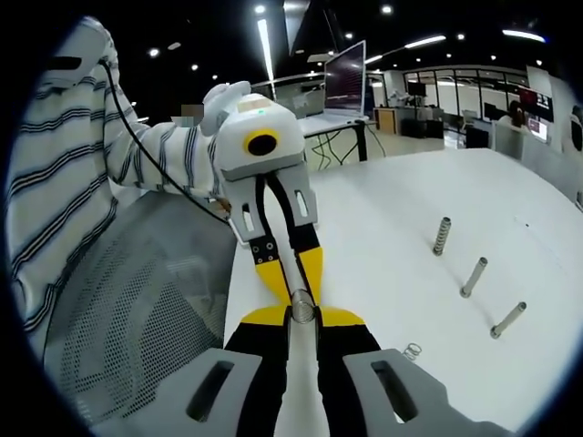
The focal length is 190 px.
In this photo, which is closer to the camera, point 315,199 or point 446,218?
point 315,199

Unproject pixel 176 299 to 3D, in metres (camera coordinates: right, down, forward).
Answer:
(-0.163, 0.101, 0.204)

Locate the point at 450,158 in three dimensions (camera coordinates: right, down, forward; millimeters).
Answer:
(552, -233, 517)

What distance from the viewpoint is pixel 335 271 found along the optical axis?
9.88 inches

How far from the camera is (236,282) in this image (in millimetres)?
267

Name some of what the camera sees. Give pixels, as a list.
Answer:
- mesh chair (147,301)

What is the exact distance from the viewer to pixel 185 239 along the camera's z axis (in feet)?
0.888

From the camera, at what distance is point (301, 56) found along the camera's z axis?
4149 millimetres

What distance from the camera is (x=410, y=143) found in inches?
133.34

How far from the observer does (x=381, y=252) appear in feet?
0.850

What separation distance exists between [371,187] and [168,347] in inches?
19.07

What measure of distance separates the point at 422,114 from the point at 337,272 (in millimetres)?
5257

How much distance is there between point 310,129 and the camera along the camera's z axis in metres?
0.486

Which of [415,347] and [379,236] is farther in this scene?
[379,236]

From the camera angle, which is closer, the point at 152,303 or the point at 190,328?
the point at 152,303

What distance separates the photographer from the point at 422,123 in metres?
3.551

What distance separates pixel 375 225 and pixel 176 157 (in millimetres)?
333
